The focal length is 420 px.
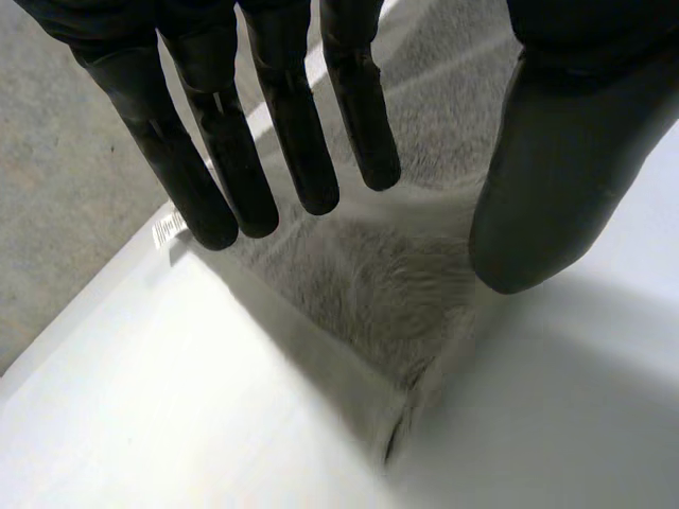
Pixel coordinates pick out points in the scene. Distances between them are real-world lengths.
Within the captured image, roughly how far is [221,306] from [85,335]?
0.24 metres

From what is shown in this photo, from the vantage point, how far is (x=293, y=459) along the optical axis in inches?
6.11

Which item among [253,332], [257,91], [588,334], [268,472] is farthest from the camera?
[257,91]

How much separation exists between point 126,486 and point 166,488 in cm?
3.5

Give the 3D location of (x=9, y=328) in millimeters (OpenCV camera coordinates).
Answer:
(-454, 96, 565)

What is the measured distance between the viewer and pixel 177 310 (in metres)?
0.31

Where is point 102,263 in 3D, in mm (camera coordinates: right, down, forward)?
(-347, 8, 603)

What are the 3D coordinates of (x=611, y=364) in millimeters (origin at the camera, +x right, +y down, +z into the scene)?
(78, 31, 118)

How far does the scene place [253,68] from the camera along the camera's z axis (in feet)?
2.12

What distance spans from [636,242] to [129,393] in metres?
0.28

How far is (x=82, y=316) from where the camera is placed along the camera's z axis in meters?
0.48

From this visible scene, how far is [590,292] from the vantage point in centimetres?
13.6

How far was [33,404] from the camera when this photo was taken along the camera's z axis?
38.2 centimetres

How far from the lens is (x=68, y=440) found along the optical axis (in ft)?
0.92

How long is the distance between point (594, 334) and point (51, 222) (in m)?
0.65

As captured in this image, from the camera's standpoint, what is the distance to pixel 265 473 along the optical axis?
6.23 inches

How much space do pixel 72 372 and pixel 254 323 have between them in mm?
244

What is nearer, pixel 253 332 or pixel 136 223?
pixel 253 332

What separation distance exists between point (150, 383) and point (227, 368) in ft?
0.25

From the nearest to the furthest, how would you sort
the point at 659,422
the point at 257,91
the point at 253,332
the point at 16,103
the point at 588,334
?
1. the point at 659,422
2. the point at 588,334
3. the point at 253,332
4. the point at 16,103
5. the point at 257,91

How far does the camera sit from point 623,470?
0.332 ft

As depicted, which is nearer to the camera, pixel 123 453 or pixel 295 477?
pixel 295 477

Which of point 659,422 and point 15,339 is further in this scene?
point 15,339
